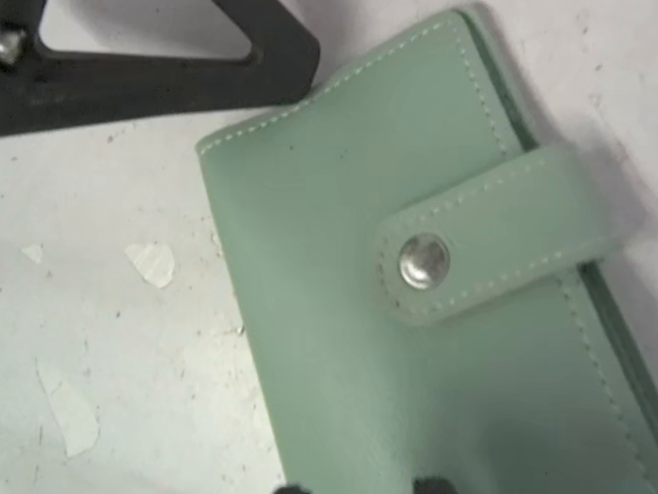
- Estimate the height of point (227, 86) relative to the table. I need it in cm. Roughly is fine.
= 3
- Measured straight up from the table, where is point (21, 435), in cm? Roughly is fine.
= 0
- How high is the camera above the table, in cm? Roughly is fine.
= 14
